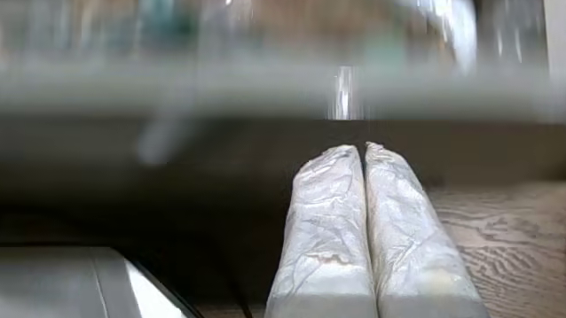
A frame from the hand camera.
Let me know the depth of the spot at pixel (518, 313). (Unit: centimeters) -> Roughly 78.3 cm.
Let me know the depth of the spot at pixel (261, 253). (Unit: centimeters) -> Roughly 83.3 cm.
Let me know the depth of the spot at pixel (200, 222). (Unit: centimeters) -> Roughly 84.9 cm.
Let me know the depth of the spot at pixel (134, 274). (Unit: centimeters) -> Roughly 59.1 cm.
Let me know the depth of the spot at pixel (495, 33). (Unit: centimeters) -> Roughly 41.6 cm.
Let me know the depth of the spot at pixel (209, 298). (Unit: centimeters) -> Roughly 81.7 cm.
